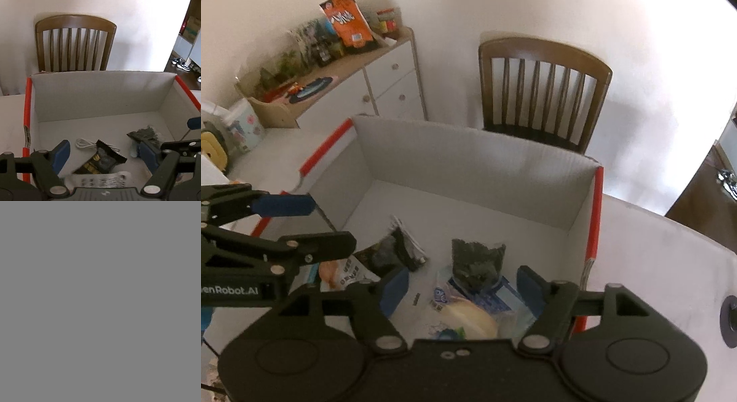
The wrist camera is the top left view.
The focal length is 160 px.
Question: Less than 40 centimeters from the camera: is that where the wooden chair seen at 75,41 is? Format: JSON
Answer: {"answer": false}

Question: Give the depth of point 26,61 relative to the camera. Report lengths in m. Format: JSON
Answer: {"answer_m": 0.842}

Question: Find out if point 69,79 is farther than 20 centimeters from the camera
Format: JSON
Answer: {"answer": true}

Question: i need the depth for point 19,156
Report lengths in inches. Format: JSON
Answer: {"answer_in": 9.4}

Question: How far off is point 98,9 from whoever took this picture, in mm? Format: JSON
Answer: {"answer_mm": 739}

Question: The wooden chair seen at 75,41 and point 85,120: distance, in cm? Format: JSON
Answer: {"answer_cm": 64.5}

